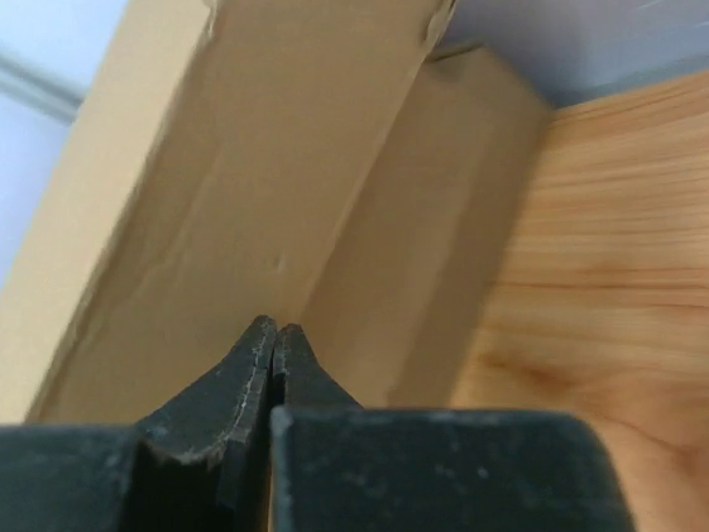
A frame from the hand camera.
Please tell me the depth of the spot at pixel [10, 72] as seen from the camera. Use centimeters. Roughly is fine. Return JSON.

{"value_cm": 45}

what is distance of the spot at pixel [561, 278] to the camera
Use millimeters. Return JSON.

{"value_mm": 244}

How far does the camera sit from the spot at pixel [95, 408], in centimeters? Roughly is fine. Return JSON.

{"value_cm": 13}

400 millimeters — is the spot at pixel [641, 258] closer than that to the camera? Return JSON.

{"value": true}

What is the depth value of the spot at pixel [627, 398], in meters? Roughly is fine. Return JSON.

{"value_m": 0.21}

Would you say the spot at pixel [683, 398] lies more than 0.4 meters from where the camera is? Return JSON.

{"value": false}

